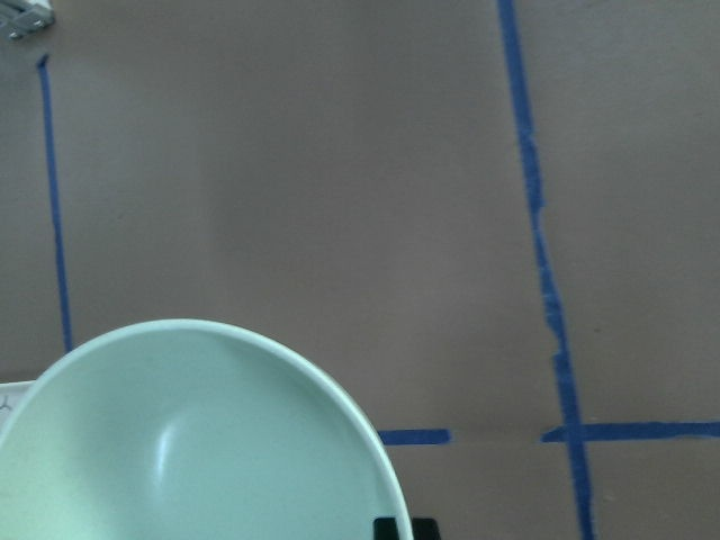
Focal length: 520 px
Is point <231, 242> nearer the camera than point <579, 501> is? -> No
Quick sanity check: point <528, 330> more than 0.58 m out from the camera? -> No
point <630, 200> further from lens than point <243, 446> -> Yes
how far apart point <433, 376> and point <594, 227> -> Close to 0.130 m.
